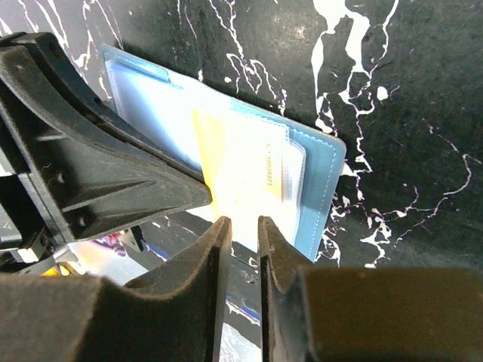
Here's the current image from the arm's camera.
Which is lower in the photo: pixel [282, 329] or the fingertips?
pixel [282, 329]
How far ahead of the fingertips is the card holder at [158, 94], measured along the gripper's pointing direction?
3.0 in
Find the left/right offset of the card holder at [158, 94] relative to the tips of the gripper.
left: 1.9 in
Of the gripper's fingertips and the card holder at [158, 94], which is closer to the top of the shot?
the card holder at [158, 94]
